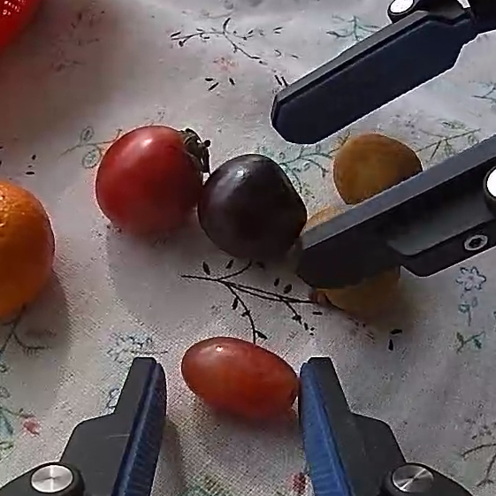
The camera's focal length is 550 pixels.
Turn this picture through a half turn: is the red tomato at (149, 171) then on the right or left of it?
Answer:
right
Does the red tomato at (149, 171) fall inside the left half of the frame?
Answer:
yes
